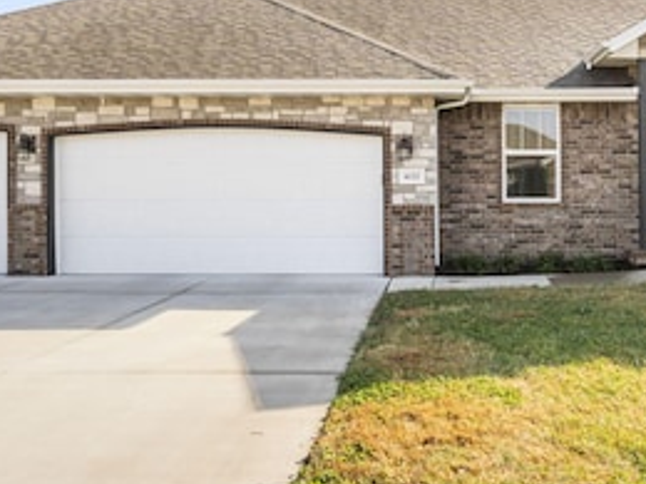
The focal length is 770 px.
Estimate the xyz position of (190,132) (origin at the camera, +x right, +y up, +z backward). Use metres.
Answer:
(-1.98, 1.72, -12.23)

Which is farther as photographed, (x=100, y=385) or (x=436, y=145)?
(x=436, y=145)

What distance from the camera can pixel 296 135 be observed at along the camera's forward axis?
39.2ft

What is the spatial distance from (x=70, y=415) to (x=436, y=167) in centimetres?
736

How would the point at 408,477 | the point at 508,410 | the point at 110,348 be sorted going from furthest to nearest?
the point at 110,348 > the point at 508,410 > the point at 408,477

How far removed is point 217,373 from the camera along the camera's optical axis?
20.9 feet

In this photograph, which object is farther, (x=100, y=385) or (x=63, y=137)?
(x=63, y=137)

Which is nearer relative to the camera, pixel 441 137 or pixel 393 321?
pixel 393 321

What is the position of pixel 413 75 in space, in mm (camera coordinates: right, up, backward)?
(1360, 2474, -11178)

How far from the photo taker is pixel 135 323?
8578 mm

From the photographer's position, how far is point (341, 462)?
4.23 metres

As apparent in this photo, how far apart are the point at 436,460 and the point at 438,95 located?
8.09m

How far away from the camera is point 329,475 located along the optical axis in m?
4.10

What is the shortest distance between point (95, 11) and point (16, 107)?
2927mm

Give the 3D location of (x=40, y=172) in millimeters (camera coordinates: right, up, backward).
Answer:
(-4206, 1116, -12549)

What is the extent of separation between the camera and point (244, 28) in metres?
13.2

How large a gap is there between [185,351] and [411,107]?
584 centimetres

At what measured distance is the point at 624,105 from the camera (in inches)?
470

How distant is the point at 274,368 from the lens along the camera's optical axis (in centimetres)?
642

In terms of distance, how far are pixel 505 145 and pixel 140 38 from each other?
629 centimetres

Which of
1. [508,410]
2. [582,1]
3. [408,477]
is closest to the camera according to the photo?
[408,477]

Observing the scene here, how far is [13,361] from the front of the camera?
7.11m

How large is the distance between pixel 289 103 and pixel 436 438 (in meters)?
8.11
